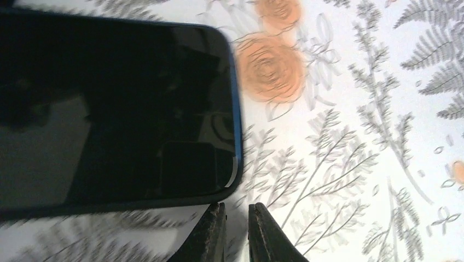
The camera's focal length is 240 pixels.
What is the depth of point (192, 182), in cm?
9.8
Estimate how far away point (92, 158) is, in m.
0.090
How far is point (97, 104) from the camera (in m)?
0.095
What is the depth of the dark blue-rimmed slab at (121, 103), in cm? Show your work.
Physical size ≈ 8.2 cm
Edges: (121, 20), (121, 210)
Apparent size = 210 - 20 = 190 px
Depth = focal length · physical size / apparent size = 240 · 8.2 / 190 = 10.4 cm
